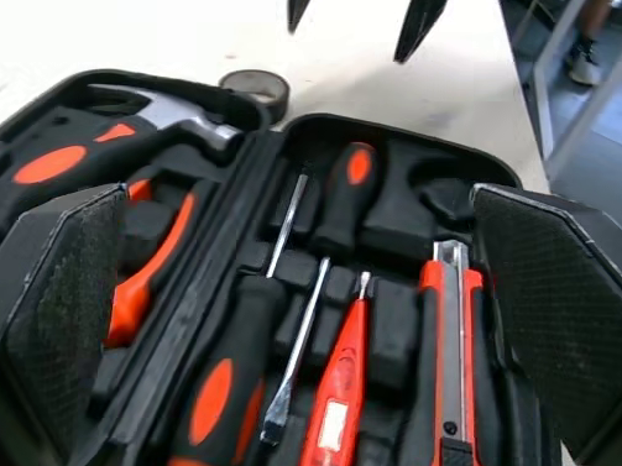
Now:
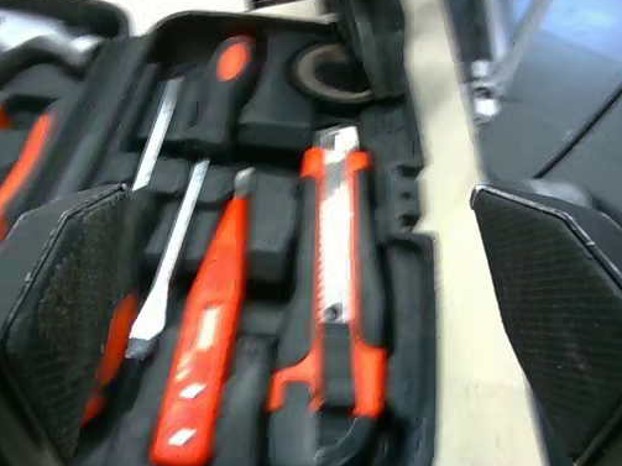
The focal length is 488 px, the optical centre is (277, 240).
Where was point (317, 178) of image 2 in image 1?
[436, 289]
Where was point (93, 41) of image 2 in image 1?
[235, 131]
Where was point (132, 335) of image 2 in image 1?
[262, 420]
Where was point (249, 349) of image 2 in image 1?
[372, 452]
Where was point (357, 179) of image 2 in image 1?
[474, 297]
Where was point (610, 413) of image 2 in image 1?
on the gripper
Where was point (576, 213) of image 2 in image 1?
on the gripper
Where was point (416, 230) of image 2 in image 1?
hidden
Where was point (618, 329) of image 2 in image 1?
on the gripper
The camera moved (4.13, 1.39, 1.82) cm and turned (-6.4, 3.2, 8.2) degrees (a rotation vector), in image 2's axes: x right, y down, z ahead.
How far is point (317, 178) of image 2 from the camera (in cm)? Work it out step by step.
In image 1: (436, 289)
Lens distortion: small
Corrected for the turn = (436, 289) rotated by (6.4, -3.2, -8.2) degrees = (407, 213)
Shift in x = 407 - 317 = 90 px
Pixels from centre = 407 - 277 = 130 px
Depth = (focal length · move right - pixels from centre · move ahead) / shift = (488 · 4.13 - 130 · 1.82) / 90 = (2015.44 - 236.6) / 90 = 1778.84 / 90 = 19.8 cm
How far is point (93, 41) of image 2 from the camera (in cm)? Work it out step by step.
In image 1: (235, 131)
Lens distortion: small
Corrected for the turn = (235, 131) rotated by (6.4, -3.2, -8.2) degrees = (186, 81)
Shift in x = 186 - 93 = 93 px
Pixels from centre = 186 - 277 = -91 px
Depth = (focal length · move right - pixels from centre · move ahead) / shift = (488 · 4.13 - (-91) · 1.82) / 93 = (2015.44 - (-165.62)) / 93 = 2181.06 / 93 = 23.5 cm
